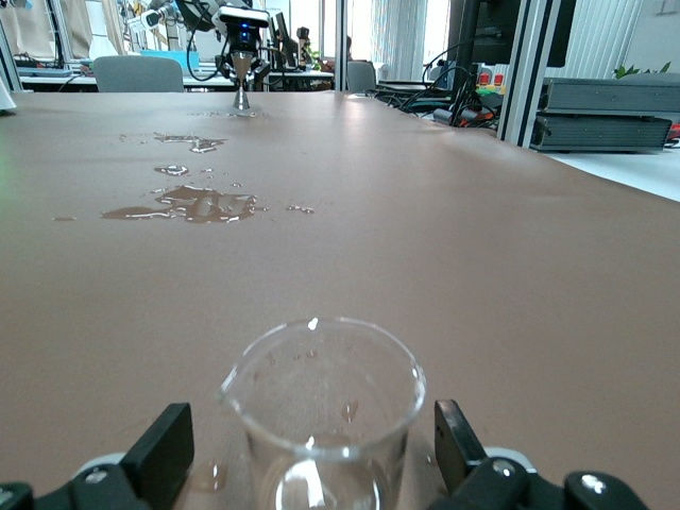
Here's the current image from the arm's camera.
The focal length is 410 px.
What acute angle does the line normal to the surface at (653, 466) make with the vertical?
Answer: Approx. 0°.
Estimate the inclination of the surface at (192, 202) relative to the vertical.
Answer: Approx. 90°.
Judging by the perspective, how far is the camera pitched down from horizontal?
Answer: Approx. 26°.
